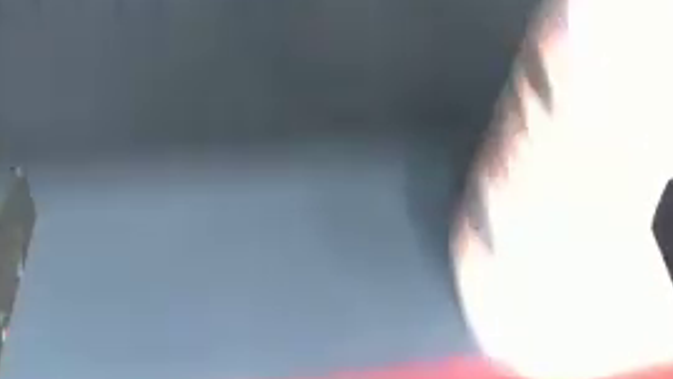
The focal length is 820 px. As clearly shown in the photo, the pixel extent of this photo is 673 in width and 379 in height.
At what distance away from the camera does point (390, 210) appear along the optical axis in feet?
1.368

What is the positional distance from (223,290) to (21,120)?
151 mm

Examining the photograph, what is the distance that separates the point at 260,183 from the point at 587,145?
0.178 metres

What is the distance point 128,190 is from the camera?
399mm

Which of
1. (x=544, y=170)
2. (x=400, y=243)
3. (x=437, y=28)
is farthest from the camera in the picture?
(x=437, y=28)

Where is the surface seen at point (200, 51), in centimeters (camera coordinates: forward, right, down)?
(48.2, -8.1, -8.0)

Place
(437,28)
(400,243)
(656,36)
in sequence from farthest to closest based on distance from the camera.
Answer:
(437,28), (400,243), (656,36)

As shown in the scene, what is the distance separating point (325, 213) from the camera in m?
0.409

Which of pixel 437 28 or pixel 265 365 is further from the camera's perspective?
pixel 437 28

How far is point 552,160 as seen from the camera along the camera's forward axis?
0.303 m

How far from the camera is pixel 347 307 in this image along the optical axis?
0.368m

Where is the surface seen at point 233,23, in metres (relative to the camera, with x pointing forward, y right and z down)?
(0.504, -0.064, -0.100)

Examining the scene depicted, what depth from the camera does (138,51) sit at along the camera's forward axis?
0.474 m

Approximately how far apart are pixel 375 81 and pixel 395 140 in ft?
0.167

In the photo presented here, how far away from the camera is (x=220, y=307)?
0.357 meters

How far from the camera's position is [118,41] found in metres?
0.478

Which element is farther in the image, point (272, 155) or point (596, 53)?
point (272, 155)

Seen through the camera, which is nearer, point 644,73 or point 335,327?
point 644,73

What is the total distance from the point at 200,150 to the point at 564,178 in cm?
19.8

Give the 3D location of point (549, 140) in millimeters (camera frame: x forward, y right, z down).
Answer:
(301, 76, -17)

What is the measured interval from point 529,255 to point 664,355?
10.3cm

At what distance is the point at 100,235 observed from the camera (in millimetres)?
376

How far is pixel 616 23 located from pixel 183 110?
0.824 ft
